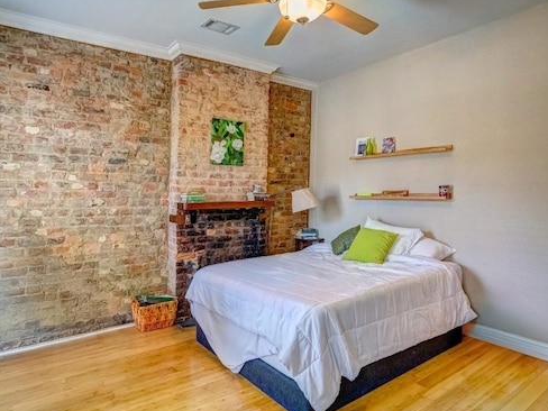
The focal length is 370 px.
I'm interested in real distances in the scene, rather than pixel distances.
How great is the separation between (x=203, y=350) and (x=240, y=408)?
0.90 m

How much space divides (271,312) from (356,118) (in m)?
2.92

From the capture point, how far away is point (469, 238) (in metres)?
3.39

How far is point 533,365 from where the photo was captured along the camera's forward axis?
9.26ft

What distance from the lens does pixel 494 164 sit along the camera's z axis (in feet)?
10.6

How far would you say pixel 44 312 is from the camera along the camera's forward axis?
10.4 ft

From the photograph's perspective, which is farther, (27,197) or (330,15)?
(27,197)

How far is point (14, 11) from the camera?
3.00 m

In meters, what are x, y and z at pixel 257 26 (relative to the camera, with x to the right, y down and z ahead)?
(-0.15, -1.56, 3.27)

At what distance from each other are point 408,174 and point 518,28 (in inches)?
59.1

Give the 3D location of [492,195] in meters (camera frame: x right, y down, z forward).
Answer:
(1.89, -0.08, 3.23)

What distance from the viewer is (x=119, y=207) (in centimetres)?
358

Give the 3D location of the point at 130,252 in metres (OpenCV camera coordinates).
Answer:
(-1.43, 0.47, 3.65)

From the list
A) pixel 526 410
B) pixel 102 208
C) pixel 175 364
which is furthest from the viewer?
pixel 102 208

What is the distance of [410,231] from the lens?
3649 millimetres

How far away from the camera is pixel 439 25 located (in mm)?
3265

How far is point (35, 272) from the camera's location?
3.15 meters

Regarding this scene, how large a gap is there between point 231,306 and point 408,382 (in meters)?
1.35

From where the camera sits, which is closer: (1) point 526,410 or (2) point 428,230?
(1) point 526,410

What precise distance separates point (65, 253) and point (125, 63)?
1.89 m

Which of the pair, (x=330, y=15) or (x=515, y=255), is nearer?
(x=330, y=15)

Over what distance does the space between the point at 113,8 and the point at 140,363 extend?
9.21 ft

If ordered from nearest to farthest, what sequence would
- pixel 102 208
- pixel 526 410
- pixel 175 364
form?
pixel 526 410 → pixel 175 364 → pixel 102 208
